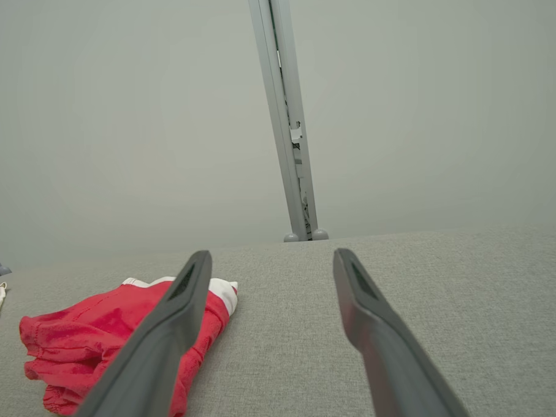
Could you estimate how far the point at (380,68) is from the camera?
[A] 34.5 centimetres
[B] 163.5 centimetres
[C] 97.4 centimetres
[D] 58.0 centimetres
D
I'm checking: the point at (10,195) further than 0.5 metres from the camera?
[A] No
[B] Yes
B
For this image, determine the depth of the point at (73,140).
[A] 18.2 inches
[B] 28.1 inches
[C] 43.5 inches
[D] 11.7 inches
B
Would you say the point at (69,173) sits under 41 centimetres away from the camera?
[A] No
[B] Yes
A
